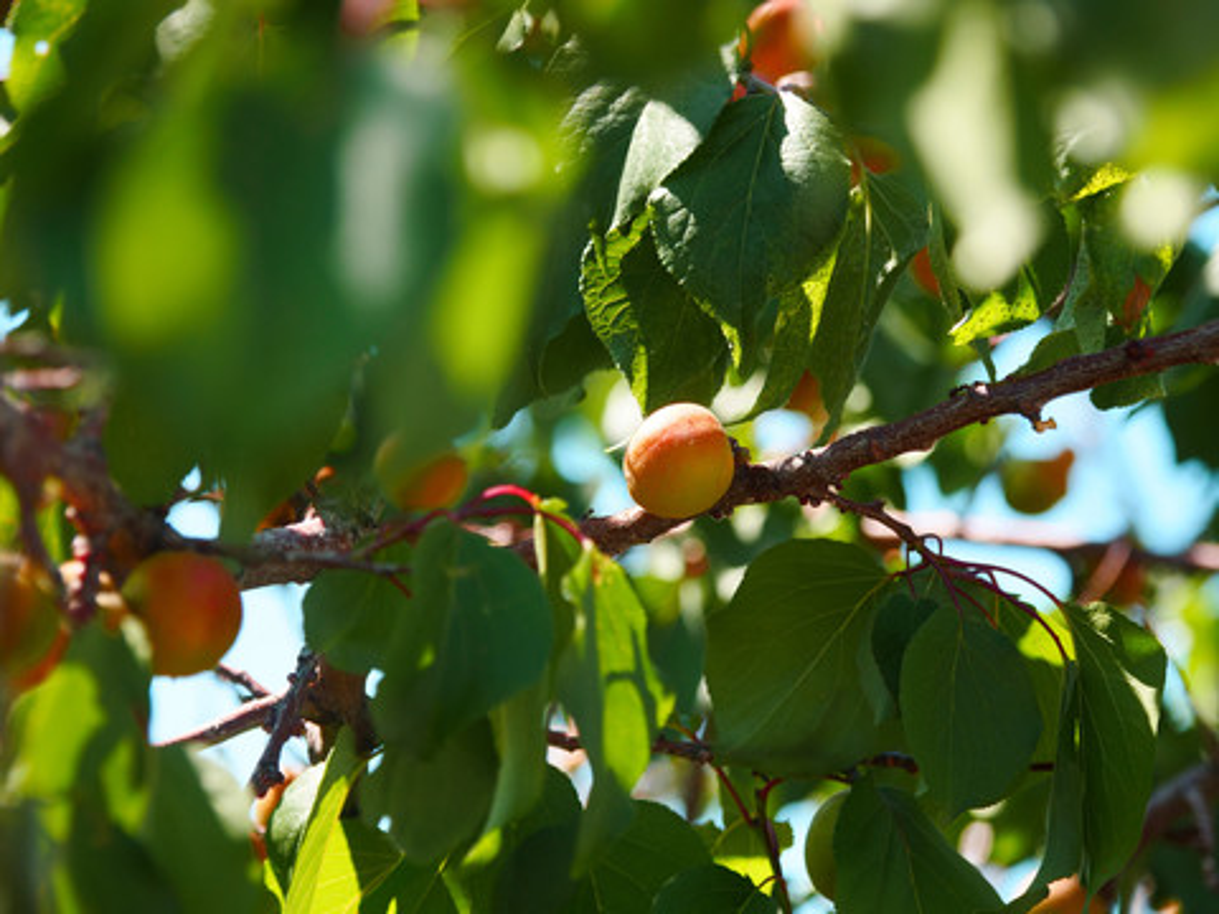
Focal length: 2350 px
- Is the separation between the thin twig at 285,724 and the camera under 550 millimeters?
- Nope.
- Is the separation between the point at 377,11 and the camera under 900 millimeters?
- Yep.
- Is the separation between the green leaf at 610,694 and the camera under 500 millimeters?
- Nope.
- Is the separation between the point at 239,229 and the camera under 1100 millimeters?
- Yep.
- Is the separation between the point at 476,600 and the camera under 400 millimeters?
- Nope.
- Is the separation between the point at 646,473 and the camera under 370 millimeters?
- Nope.
